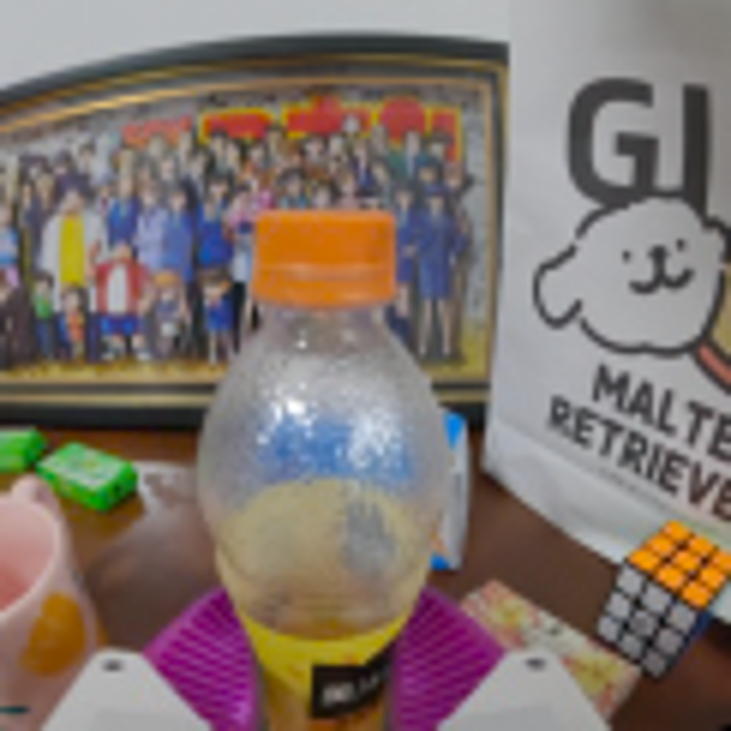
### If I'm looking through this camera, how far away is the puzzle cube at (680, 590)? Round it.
8 inches.

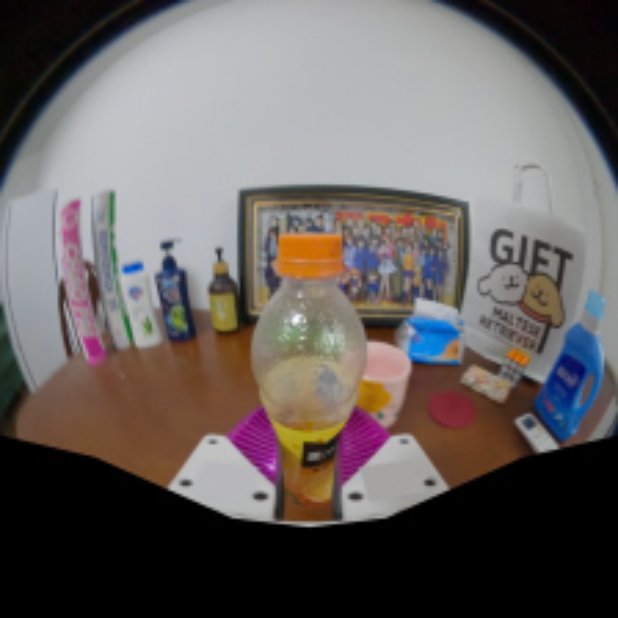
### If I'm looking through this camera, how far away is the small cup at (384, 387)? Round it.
10 inches.

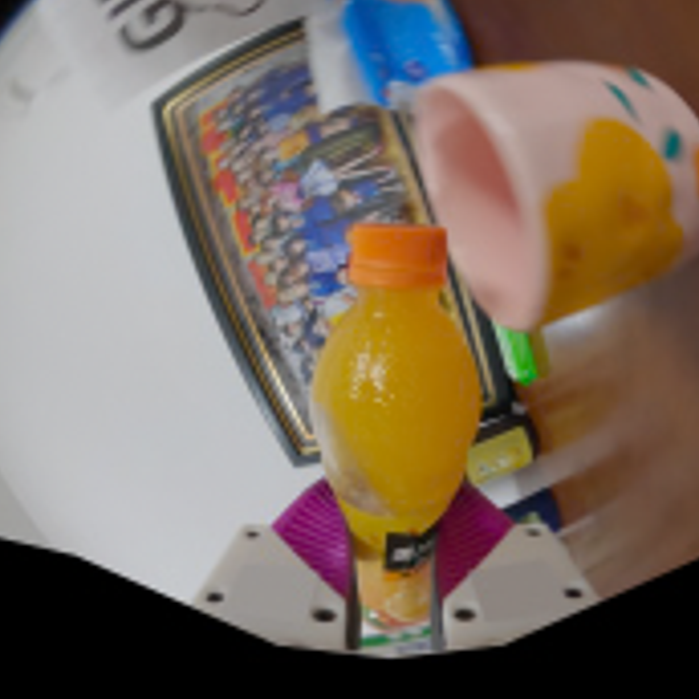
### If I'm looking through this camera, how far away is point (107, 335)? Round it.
22 inches.

